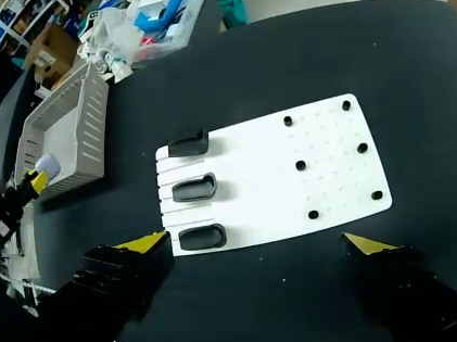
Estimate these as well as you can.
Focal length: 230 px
What's the depth of the board at pixel (x=273, y=174) in this frame?
About 0.282m.

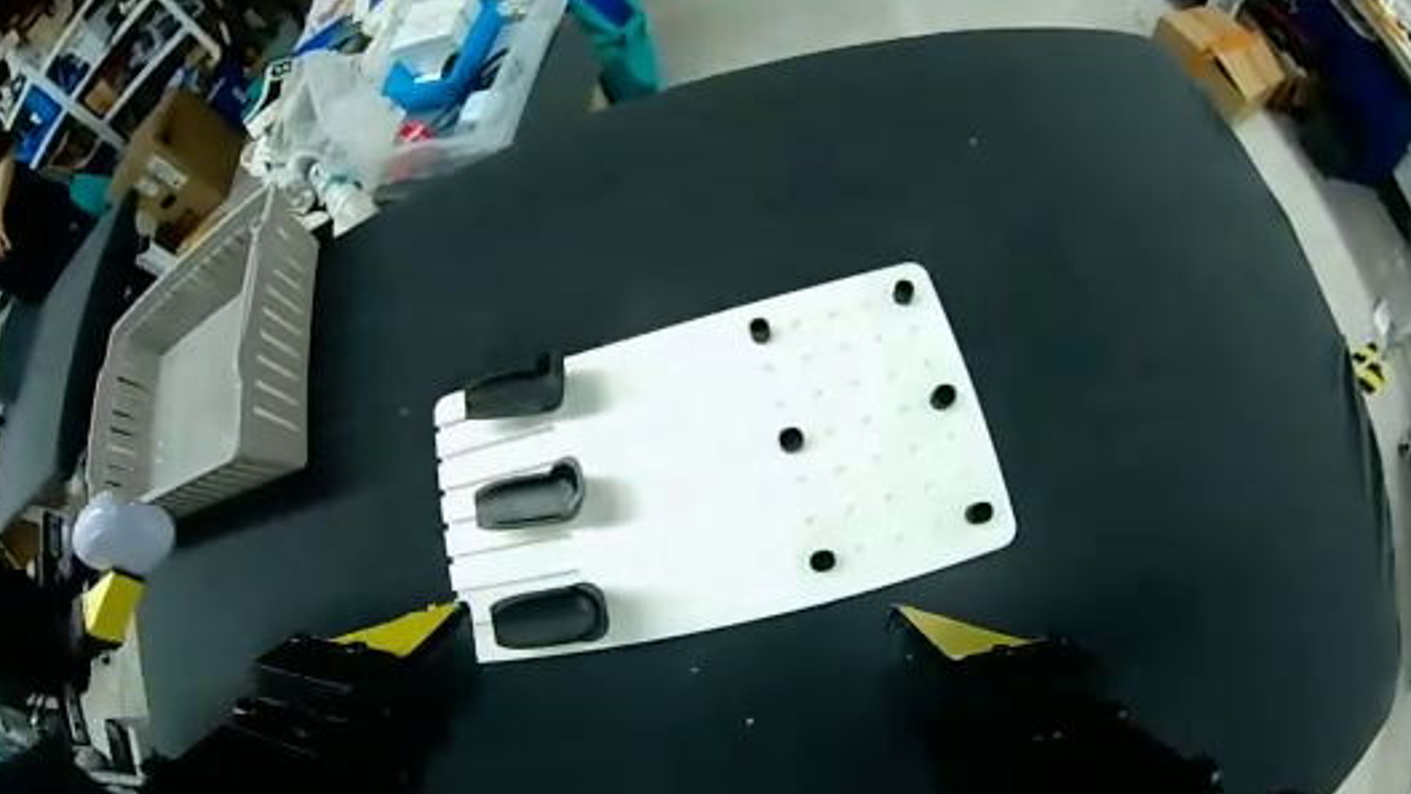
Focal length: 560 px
What's the depth of the board at pixel (x=722, y=458) in this frame?
About 0.282m.

